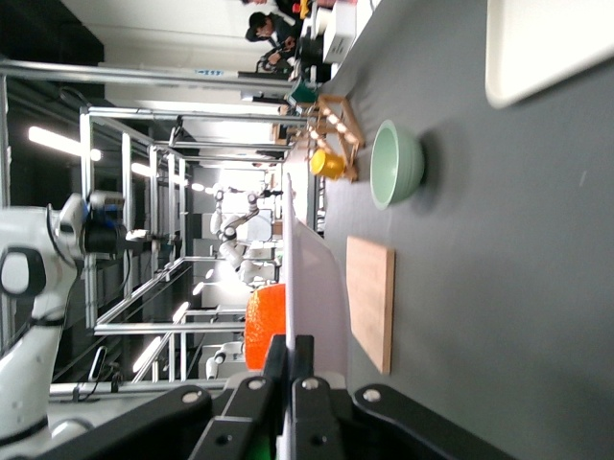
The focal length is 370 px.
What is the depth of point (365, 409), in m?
0.107
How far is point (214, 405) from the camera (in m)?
0.116
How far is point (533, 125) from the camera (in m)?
0.339
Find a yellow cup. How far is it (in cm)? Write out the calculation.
Position in the image: (329, 165)
Endpoints: (311, 159), (343, 170)
Apparent span = sqrt((343 - 311)^2 + (170 - 159)^2) = 34 px
Physical span ≈ 9.2 cm
Distance from the camera = focal length * physical span / apparent span = 370 * 9.2 / 34 = 100.1 cm
